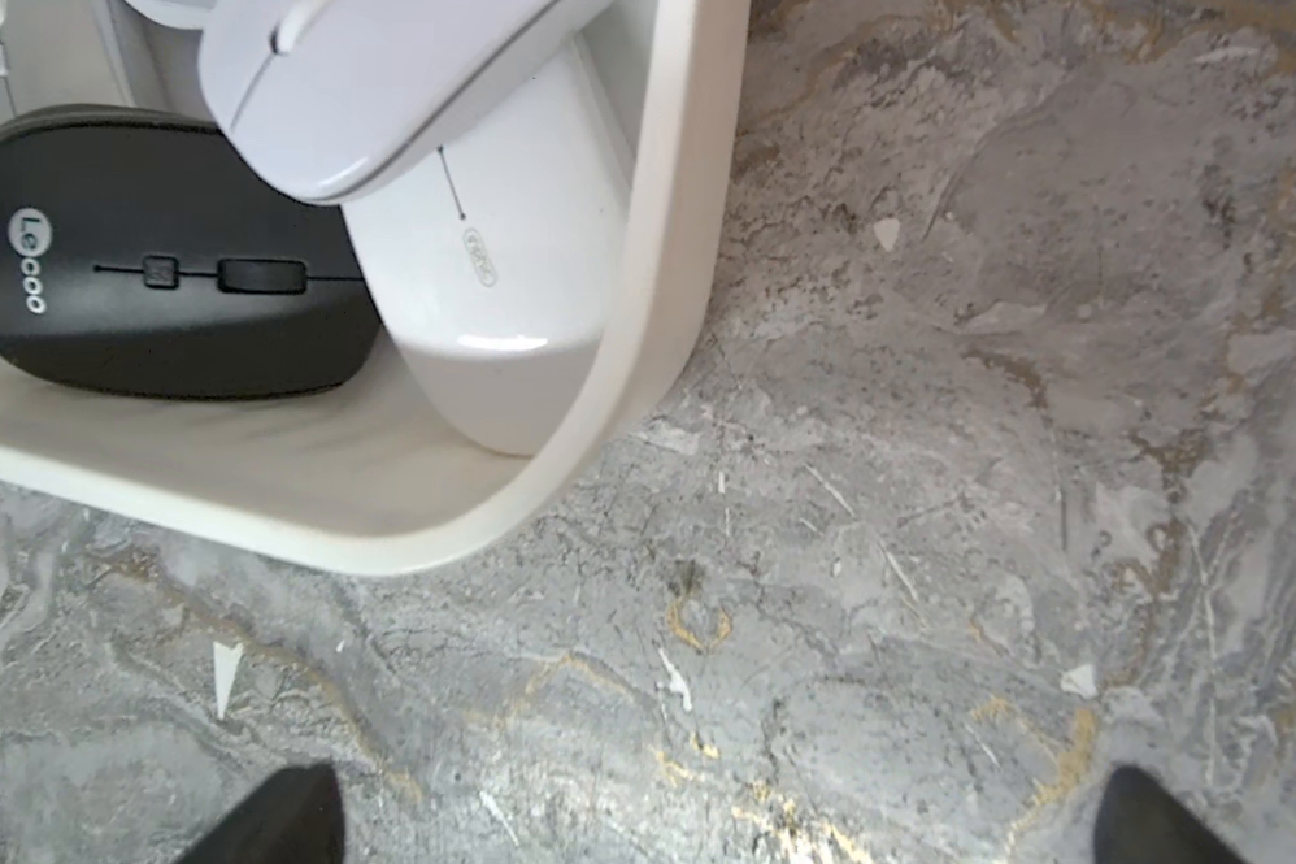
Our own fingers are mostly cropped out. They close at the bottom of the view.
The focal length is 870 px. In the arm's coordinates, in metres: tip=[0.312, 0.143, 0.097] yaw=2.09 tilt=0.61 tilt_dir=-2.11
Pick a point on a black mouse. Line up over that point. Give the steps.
Black mouse: pixel (147, 274)
Going straight down, the gripper lands at: (860, 609)
Error right in the image ≈ -0.145 m
Error up in the image ≈ 0.063 m
Image right, in the arm's axes = (cos(yaw), sin(yaw)) = (cos(2.09), sin(2.09)) = (-0.496, 0.868)
Image up, in the arm's axes = (-sin(yaw), cos(yaw)) = (-0.868, -0.496)
Move = error right * image right + error up * image up = -0.145 * (-0.496, 0.868) + 0.063 * (-0.868, -0.496) = (0.017, -0.157) m
New position = tip + move = (0.312, 0.143) + (0.017, -0.157) = (0.329, -0.014) m
Length of the move = sqrt(0.017^2 + (-0.157)^2) = 0.158 m
Lined up before the move (within 0.02 m)? 0.158 >= 0.02, so no
